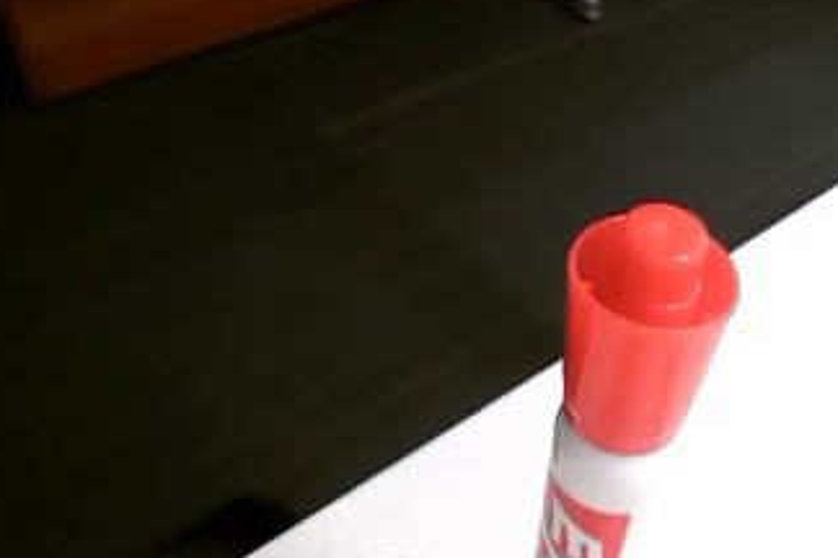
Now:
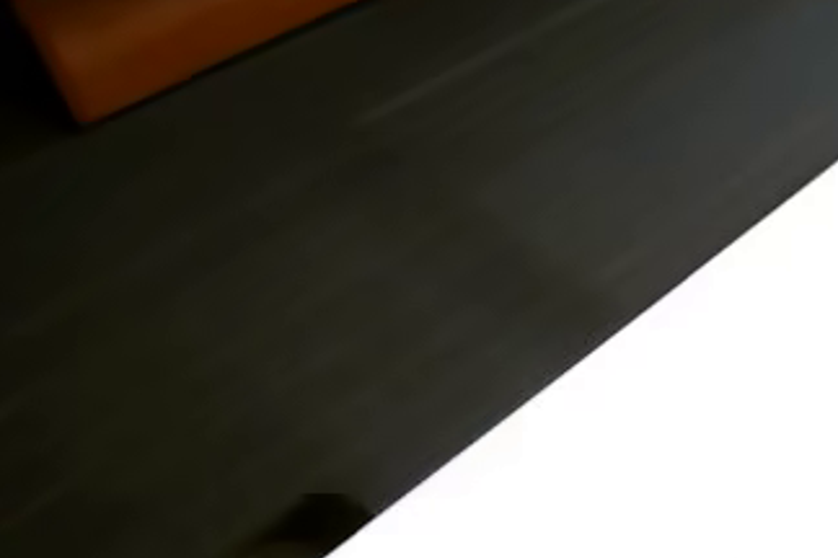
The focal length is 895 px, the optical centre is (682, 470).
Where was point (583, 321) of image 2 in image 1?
[529, 346]
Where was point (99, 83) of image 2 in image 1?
[60, 63]
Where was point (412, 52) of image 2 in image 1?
[381, 69]
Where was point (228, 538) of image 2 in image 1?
[147, 532]
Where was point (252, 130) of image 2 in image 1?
[211, 127]
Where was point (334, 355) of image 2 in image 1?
[275, 357]
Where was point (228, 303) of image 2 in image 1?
[170, 295]
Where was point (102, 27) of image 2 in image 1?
[68, 9]
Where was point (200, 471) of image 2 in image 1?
[123, 461]
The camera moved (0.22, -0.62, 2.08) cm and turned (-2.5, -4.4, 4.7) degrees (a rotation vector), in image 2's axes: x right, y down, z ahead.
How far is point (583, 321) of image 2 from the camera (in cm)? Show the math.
Same point in image 1: (529, 346)
Lens distortion: small
Corrected for the turn = (529, 346) rotated by (2.5, 4.4, -4.7) degrees = (587, 318)
Parallax in x = 587 − 583 = 4 px, too small to triangulate
Depth by eye ≈ 99.6 cm
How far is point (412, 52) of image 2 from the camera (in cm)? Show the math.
Same point in image 1: (381, 69)
Lens distortion: small
Corrected for the turn = (381, 69) rotated by (2.5, 4.4, -4.7) degrees = (418, 55)
Parallax in x = 418 − 412 = 6 px, too small to triangulate
Depth by eye ≈ 124.6 cm
